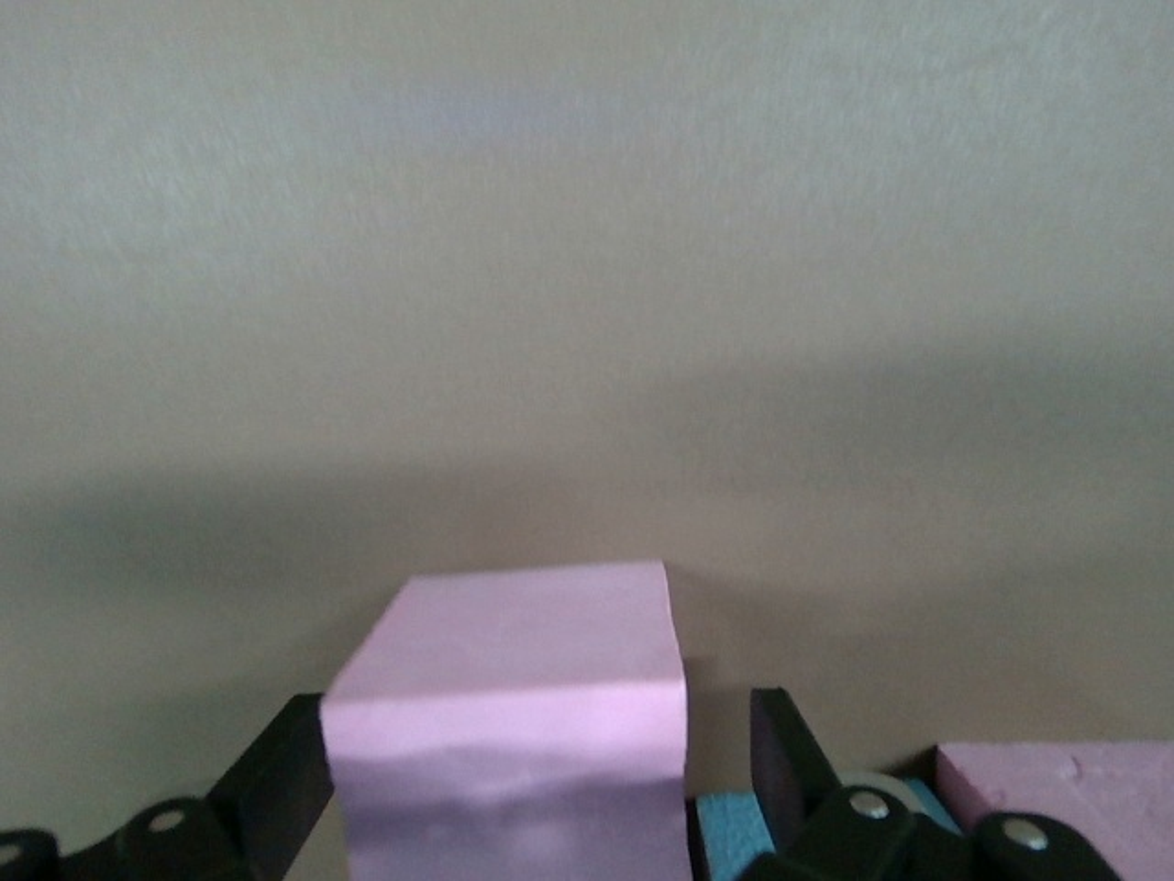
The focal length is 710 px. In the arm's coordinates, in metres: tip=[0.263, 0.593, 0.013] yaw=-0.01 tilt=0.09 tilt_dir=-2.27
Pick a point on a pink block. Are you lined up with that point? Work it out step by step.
Pink block: at (514, 680)
Where the gripper would land: (544, 701)
Error right in the picture ≈ 0.000 m
Error up in the picture ≈ 0.027 m
Picture right, in the arm's axes = (cos(yaw), sin(yaw)) = (cos(-0.01), sin(-0.01)) = (1.000, -0.010)
Picture up, in the arm's axes = (-sin(yaw), cos(yaw)) = (0.010, 1.000)
Move = error right × picture right + error up × picture up = 0.000 × (1.000, -0.010) + 0.027 × (0.010, 1.000) = (0.000, 0.027) m
New position = tip + move = (0.263, 0.593) + (0.000, 0.027) = (0.263, 0.620) m
Distance to move = √(0.000² + 0.027²) = 0.027 m
Lined up (within 0.02 m)? 0.027 ≥ 0.02, so no
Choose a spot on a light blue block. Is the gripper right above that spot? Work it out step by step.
Light blue block: at (725, 826)
Where the gripper would land: (544, 701)
Error right in the picture ≈ 0.043 m
Error up in the picture ≈ -0.035 m
Picture right, in the arm's axes = (cos(yaw), sin(yaw)) = (cos(-0.01), sin(-0.01)) = (1.000, -0.010)
Picture up, in the arm's axes = (-sin(yaw), cos(yaw)) = (0.010, 1.000)
Move = error right × picture right + error up × picture up = 0.043 × (1.000, -0.010) + (-0.035) × (0.010, 1.000) = (0.043, -0.035) m
New position = tip + move = (0.263, 0.593) + (0.043, -0.035) = (0.306, 0.558) m
Distance to move = √(0.043² + (-0.035)²) = 0.055 m
Lined up (within 0.02 m)? 0.055 ≥ 0.02, so no
